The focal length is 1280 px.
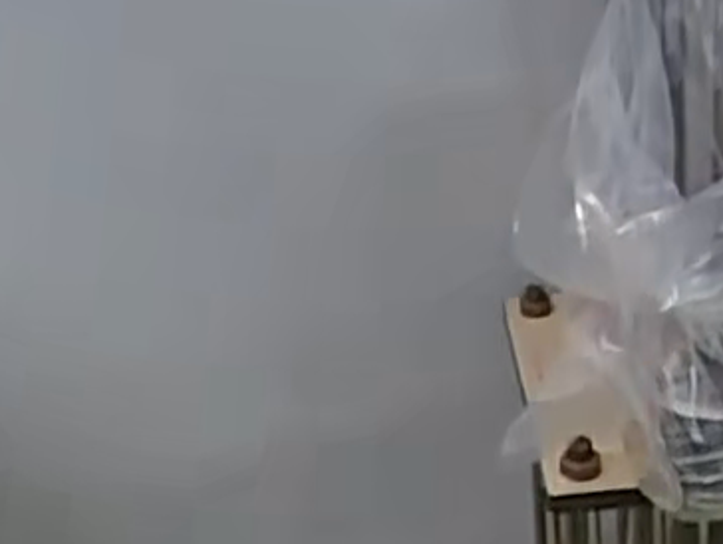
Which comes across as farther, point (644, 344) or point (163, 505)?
point (163, 505)

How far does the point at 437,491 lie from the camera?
1170 mm

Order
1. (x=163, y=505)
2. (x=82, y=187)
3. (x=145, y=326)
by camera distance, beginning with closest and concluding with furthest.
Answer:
(x=82, y=187)
(x=145, y=326)
(x=163, y=505)

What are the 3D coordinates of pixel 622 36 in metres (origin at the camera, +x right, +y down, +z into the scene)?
(0.133, -0.120, 0.654)

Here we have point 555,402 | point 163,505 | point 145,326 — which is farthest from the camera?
point 163,505

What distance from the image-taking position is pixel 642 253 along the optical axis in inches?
25.50

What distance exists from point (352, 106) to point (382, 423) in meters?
0.366

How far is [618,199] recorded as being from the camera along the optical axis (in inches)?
25.94

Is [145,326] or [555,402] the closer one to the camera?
[555,402]

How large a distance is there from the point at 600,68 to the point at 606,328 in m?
0.153

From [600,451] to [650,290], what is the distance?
0.143 m

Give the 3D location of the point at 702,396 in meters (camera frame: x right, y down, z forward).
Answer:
(0.185, 0.068, 0.700)

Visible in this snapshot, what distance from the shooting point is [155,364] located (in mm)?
1009

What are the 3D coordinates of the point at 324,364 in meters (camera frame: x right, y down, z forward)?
(-0.030, 0.076, 1.053)

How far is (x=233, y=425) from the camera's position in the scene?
1.077 meters

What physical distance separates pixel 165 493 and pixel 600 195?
593 millimetres

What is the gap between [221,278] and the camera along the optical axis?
3.114 feet

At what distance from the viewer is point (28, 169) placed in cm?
76.0

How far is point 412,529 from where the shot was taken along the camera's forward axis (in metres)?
1.185

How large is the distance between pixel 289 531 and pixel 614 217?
591 millimetres

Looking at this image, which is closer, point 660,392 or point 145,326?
point 660,392

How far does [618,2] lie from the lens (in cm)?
64.2

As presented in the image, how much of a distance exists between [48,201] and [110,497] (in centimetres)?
39.0
